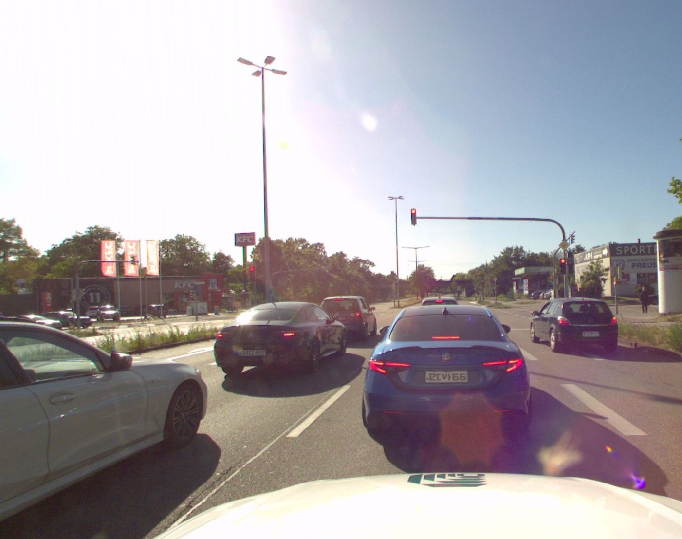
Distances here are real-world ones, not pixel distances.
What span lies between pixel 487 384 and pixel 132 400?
10.5 ft

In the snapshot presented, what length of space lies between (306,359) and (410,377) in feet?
16.4

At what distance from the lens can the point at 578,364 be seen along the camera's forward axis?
9322 mm

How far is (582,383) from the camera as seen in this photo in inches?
284

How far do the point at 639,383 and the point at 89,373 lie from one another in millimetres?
7564

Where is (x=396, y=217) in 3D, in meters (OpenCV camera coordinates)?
(7.84, -6.71, 61.91)

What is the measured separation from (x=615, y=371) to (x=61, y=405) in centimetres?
861

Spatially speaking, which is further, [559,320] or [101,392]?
[559,320]

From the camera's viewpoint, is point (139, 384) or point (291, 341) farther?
point (291, 341)

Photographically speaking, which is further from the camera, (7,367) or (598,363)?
(598,363)

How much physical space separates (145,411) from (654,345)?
11877 millimetres

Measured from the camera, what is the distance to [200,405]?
5.59 m

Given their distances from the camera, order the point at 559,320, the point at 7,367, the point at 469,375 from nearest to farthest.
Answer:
1. the point at 7,367
2. the point at 469,375
3. the point at 559,320

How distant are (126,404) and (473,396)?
305cm

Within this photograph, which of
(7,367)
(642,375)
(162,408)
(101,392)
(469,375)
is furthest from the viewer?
(642,375)

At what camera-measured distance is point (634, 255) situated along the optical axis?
48963 mm

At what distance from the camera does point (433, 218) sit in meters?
24.5

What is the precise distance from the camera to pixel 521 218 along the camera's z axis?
23452 millimetres

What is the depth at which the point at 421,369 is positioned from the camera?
4.39m

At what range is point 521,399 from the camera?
14.3 ft

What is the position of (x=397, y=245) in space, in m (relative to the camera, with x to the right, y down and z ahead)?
(7.88, -3.09, 61.66)

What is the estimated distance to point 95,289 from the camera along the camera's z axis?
248ft

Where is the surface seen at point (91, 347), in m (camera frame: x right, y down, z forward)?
(-1.98, 0.65, 4.42)
